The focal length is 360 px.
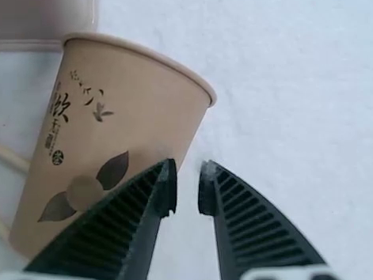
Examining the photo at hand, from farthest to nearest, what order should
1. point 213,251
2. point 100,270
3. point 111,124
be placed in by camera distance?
point 213,251
point 111,124
point 100,270

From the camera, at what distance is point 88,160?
13.4 centimetres

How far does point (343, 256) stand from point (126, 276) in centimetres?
15.4

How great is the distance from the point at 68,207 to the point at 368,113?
0.17 metres

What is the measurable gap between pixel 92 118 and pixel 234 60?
0.11m

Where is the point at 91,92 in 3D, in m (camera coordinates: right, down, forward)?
(-0.036, -0.018, 0.134)

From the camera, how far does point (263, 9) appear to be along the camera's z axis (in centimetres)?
21.5

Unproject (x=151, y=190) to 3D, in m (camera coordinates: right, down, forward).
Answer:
(-0.011, 0.016, 0.119)

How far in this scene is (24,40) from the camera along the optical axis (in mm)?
194

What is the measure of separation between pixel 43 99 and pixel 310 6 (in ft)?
0.55

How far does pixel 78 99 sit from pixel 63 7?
57 millimetres

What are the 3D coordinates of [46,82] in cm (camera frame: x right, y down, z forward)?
(-7.8, -3.2, 19.9)

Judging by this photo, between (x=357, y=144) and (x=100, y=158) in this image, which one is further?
(x=357, y=144)

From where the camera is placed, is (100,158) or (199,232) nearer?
(100,158)

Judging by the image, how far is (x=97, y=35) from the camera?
0.439ft

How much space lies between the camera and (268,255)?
8.8 centimetres

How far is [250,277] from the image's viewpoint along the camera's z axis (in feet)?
0.26

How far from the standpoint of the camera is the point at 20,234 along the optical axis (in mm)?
143

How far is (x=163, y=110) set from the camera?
13.9cm

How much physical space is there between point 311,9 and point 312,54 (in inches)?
1.13

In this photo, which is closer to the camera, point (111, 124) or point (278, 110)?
point (111, 124)

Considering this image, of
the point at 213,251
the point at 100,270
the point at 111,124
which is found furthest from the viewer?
the point at 213,251

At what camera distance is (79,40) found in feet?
0.46
